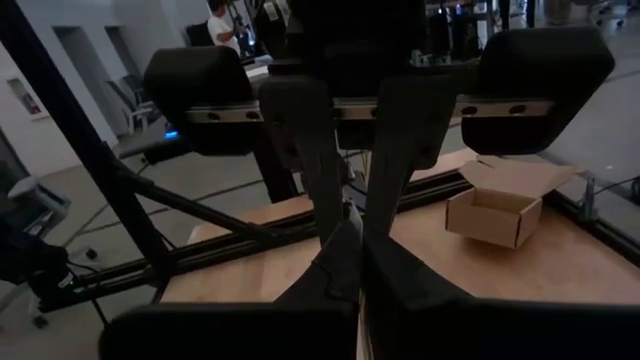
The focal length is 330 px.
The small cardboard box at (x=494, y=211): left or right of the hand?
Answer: Right.
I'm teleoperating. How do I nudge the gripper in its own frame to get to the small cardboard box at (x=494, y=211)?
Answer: Right 8.9 in, down 5.6 in, forward 12.3 in.
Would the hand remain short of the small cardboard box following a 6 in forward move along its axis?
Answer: Yes.
